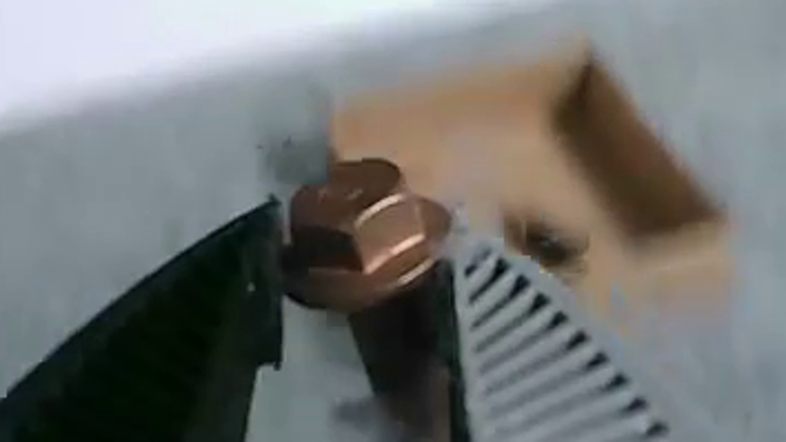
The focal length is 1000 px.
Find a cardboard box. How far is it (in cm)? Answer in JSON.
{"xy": [542, 138], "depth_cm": 57.2}
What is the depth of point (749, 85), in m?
0.611
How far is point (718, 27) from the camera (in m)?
0.653
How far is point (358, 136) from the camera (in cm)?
52.9
